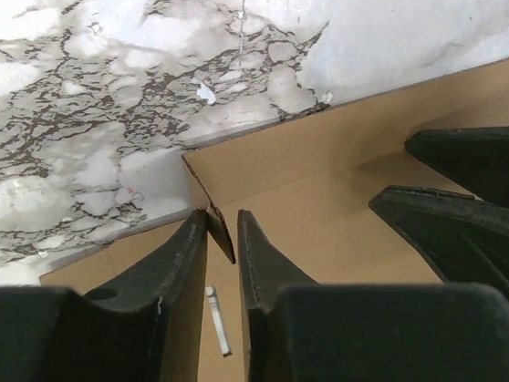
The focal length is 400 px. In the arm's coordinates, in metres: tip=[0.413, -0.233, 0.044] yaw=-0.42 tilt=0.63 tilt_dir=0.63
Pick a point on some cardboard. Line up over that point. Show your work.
Cardboard: at (304, 171)
Spot straight below the gripper: (205, 194)
Offset right in the image ≈ 0.047 m
Offset up in the image ≈ 0.005 m
Image right, in the arm's axes = (cos(yaw), sin(yaw)) = (cos(-0.42), sin(-0.42)) = (0.913, -0.408)
Image up, in the arm's axes = (-sin(yaw), cos(yaw)) = (0.408, 0.913)
Move = offset right × image right + offset up × image up = 0.047 × (0.913, -0.408) + 0.005 × (0.408, 0.913) = (0.045, -0.015) m
Target = tip + move = (0.413, -0.233) + (0.045, -0.015) = (0.458, -0.248) m
Distance to move = √(0.045² + (-0.015)²) = 0.047 m
Already lined up (within 0.02 m)? 0.047 ≥ 0.02, so no
